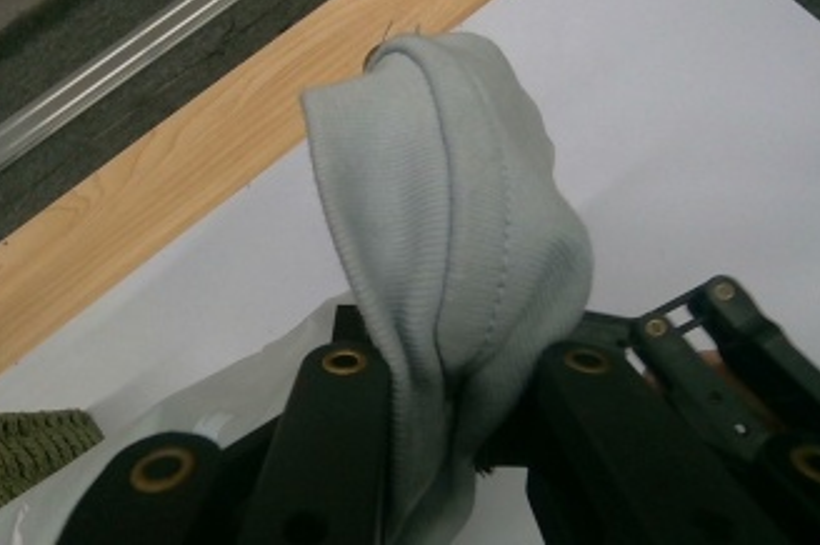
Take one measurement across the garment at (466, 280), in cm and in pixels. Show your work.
True size ≈ 3.6 cm
Edge pixels: (359, 302), (591, 255)
Size in the image = √((591 - 359)² + (302 - 255)²) = 237 px
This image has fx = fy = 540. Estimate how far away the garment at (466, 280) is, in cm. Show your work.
Depth = focal length × true size / size in the image = 540 × 3.6 / 237 = 8.2 cm
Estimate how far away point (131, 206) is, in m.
0.41
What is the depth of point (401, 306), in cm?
8.1
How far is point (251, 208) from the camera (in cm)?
38.5
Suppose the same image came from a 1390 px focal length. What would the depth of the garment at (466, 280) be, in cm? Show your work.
Depth = focal length × true size / size in the image = 1390 × 3.6 / 237 = 21.1 cm
